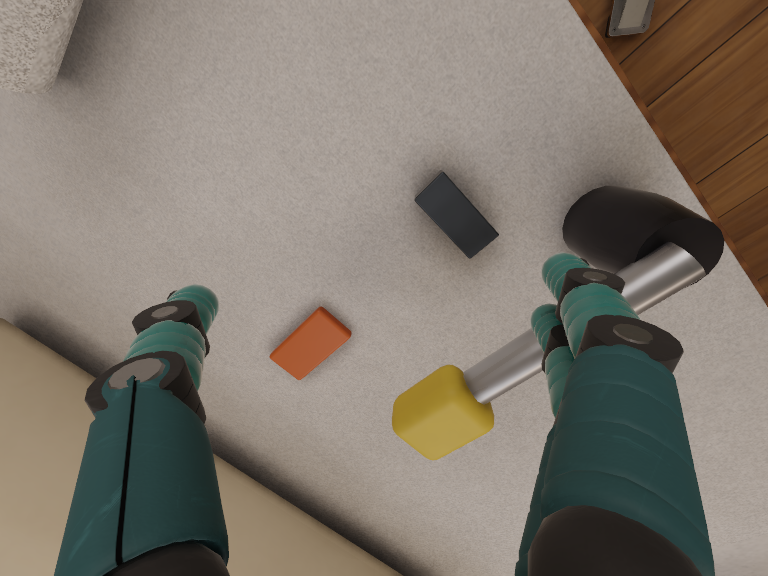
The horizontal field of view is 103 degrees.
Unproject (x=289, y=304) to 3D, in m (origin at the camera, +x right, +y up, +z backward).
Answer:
(-0.129, -0.023, -0.421)

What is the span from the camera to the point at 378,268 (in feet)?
1.263

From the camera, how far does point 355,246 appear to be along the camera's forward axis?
0.376m

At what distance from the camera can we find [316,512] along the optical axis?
0.626 meters

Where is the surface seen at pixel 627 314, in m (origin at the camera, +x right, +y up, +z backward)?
(0.061, -0.007, -0.077)

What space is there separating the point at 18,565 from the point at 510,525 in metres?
0.700

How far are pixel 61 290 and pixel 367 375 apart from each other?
1.531 feet

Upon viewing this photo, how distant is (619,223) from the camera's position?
26.0 cm

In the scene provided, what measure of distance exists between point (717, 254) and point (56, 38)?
0.581 m

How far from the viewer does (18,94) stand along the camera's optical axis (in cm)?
34.1

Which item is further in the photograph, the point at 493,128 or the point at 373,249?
the point at 373,249

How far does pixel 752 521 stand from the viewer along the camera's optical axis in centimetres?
50.8

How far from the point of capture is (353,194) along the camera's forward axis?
1.147 feet

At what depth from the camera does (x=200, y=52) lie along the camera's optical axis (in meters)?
0.306

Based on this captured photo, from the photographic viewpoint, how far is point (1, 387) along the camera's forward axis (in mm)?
378

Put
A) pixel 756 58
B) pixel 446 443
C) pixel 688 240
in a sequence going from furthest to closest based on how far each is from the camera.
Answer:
pixel 756 58 > pixel 446 443 > pixel 688 240

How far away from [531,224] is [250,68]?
0.336 meters

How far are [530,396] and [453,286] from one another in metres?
0.211

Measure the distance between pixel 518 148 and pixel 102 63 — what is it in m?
0.439

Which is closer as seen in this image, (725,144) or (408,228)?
(408,228)

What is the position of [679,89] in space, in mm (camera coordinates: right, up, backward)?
(833, 560, -866)

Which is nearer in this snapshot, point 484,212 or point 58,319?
point 484,212

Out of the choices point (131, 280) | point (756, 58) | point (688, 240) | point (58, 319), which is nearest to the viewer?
point (688, 240)
